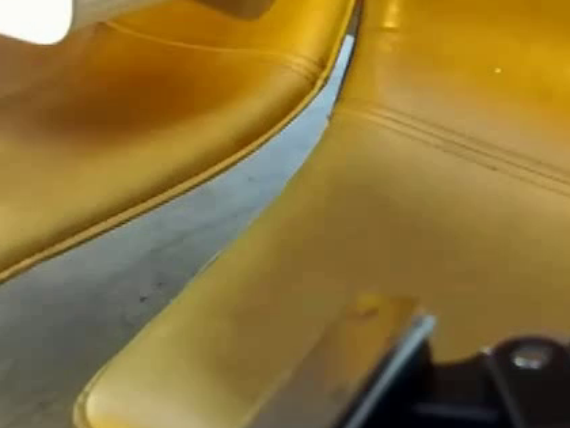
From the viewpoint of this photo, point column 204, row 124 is 0.60 m away.
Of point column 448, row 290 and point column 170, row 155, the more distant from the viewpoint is point column 170, row 155.
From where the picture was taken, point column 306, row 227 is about 0.54 m away.
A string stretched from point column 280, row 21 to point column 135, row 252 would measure 0.33 m.
